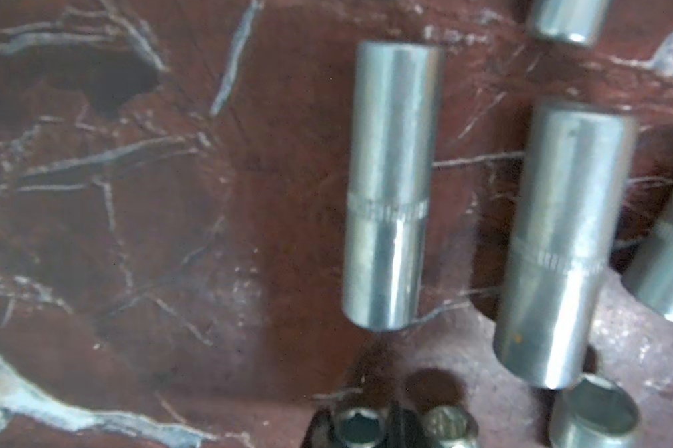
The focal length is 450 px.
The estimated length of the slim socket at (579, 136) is 49 millimetres.
